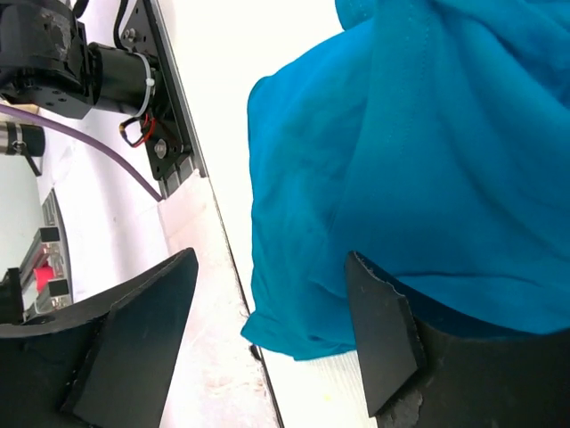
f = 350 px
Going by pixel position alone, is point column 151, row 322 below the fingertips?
Yes.
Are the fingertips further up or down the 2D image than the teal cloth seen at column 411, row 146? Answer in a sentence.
The fingertips are further down in the 2D image.
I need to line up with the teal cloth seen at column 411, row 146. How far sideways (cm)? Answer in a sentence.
The side offset from the fingertips to the teal cloth seen at column 411, row 146 works out to 5.7 cm right.
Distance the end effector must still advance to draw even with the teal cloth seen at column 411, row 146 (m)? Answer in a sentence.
Ignoring sideways offset, the teal cloth seen at column 411, row 146 is ahead of the fingertips along the gripper's axis by 0.030 m.
